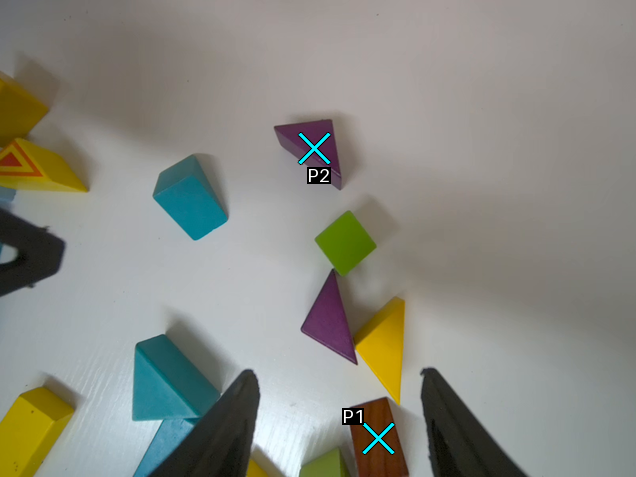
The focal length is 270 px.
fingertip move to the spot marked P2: 1.5 cm to the left, 5.6 cm up, 12.5 cm forward
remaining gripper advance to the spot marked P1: 3.7 cm
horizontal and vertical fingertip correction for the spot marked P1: 2.7 cm to the right, 9.9 cm down
